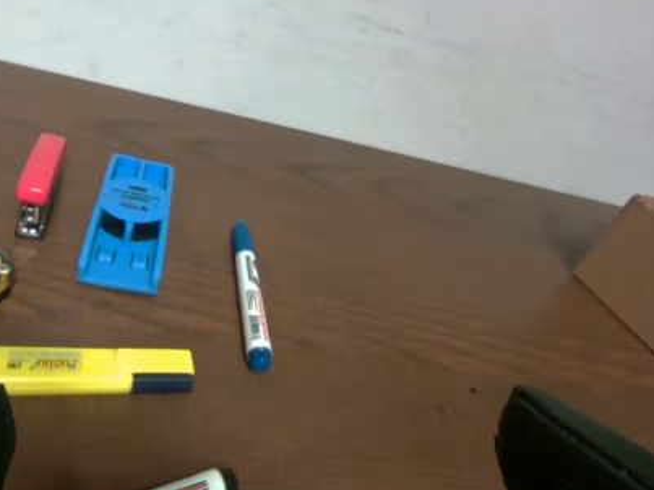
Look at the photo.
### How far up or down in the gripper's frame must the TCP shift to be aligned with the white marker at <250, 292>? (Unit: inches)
You'd move 4.8 in down.

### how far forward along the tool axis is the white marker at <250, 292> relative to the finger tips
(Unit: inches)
Still 8.9 in.

